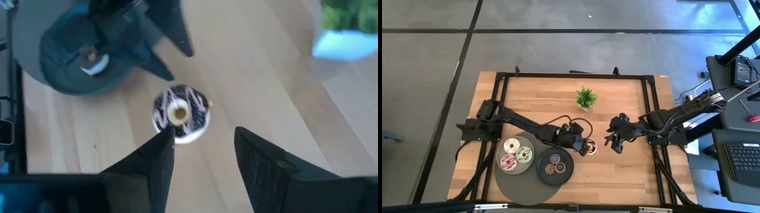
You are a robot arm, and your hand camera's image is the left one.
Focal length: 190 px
**Question:** Which way is the donut at (180, 114) from the fingertips, left or right, and how far? Use cm.
**Answer:** left: 2.2 centimeters

**Question:** Would moving the gripper 20 centimeters in its pointing direction leave it still before the donut at (180, 114)? Reply YES or NO.
**Answer:** NO

